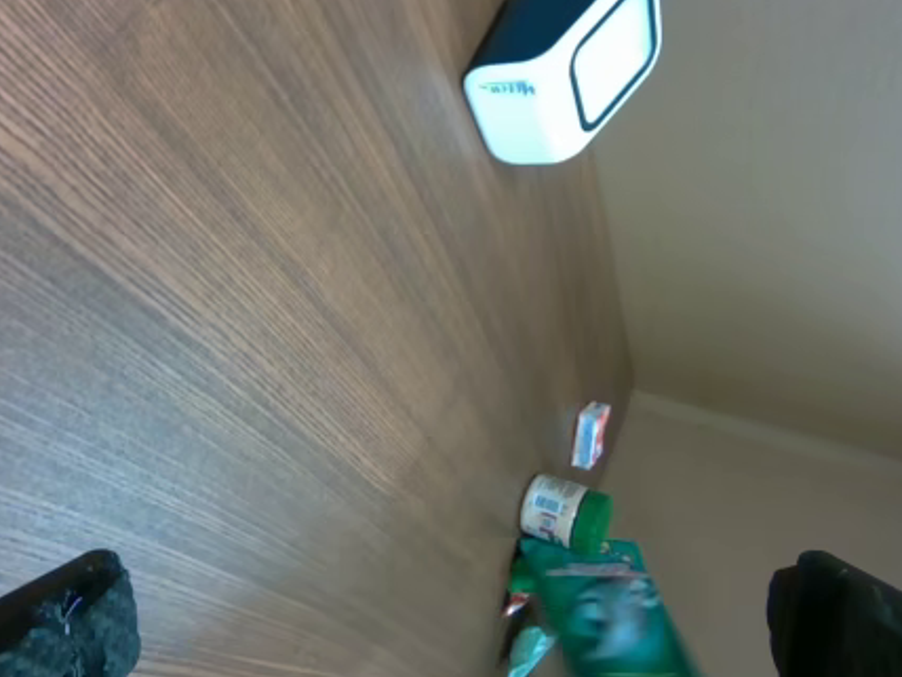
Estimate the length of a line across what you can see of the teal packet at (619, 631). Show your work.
Actual span ≈ 9.8 cm
Opposite edges: (567, 658), (665, 609)
Span in pixels = √((665 - 567)² + (658 - 609)²) = 110 px
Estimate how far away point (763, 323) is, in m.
0.79
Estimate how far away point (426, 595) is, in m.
0.56
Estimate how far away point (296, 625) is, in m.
0.40
